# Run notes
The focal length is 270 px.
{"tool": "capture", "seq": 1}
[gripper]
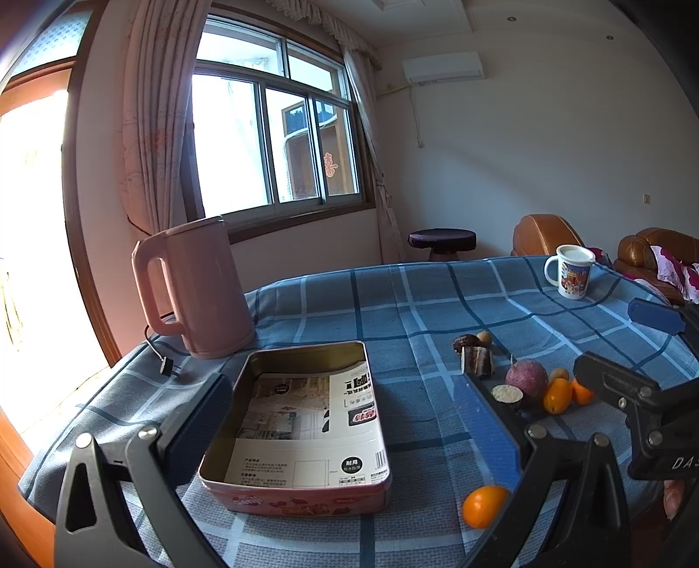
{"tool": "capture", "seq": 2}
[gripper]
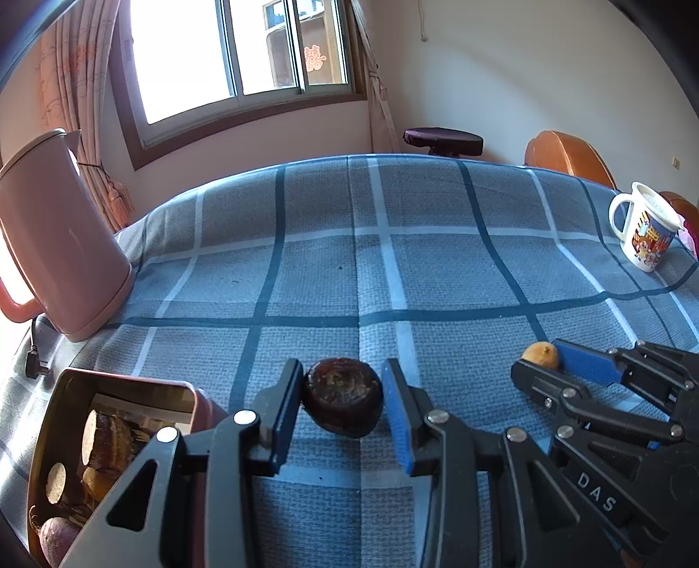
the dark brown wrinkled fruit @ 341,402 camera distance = 105 millimeters
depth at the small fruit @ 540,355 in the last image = 120 millimeters
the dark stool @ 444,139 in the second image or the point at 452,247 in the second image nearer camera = the point at 452,247 in the second image
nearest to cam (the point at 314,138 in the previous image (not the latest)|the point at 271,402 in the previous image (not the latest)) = the point at 271,402 in the previous image (not the latest)
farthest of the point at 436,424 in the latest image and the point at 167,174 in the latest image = the point at 167,174 in the latest image
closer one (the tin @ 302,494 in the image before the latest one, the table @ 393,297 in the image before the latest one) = the tin
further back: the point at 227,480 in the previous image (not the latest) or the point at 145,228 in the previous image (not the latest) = the point at 145,228 in the previous image (not the latest)
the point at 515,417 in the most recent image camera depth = 116 millimeters
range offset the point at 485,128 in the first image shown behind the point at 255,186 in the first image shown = 442 millimeters
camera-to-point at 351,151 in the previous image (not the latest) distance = 2184 millimeters
